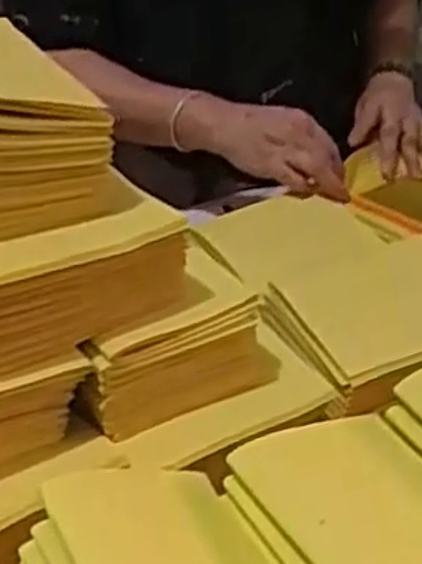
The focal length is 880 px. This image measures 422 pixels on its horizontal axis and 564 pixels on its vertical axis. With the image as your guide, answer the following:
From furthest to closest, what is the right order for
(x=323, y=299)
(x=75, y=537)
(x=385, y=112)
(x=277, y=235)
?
(x=385, y=112)
(x=277, y=235)
(x=323, y=299)
(x=75, y=537)

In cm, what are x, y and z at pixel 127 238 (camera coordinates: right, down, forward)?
(-5.1, -2.7, 53.8)

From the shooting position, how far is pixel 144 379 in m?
0.579

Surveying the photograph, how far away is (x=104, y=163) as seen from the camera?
1.804 ft

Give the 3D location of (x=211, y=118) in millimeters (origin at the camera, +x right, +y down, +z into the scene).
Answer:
(1, -167, 902)

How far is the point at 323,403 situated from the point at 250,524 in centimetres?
16.0

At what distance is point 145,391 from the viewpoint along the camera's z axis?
0.586 m

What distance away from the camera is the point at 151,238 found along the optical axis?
549 millimetres

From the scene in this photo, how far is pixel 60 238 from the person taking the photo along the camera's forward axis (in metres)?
0.538

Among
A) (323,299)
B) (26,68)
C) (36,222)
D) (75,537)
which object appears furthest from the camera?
(323,299)

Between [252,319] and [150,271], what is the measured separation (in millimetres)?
83

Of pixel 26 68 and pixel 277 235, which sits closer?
pixel 26 68

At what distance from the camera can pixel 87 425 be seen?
585mm

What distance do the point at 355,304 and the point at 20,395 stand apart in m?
0.300

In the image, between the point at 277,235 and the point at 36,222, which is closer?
the point at 36,222

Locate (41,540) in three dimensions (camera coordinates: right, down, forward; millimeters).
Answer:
(-94, 143, 487)

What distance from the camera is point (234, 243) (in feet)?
2.706

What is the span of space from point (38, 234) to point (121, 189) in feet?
0.205

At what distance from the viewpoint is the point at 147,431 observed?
59.8 centimetres

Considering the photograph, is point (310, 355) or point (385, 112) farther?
point (385, 112)

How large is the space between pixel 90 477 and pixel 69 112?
214 millimetres

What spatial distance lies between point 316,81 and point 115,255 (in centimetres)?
109.9

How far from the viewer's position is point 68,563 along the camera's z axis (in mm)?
489
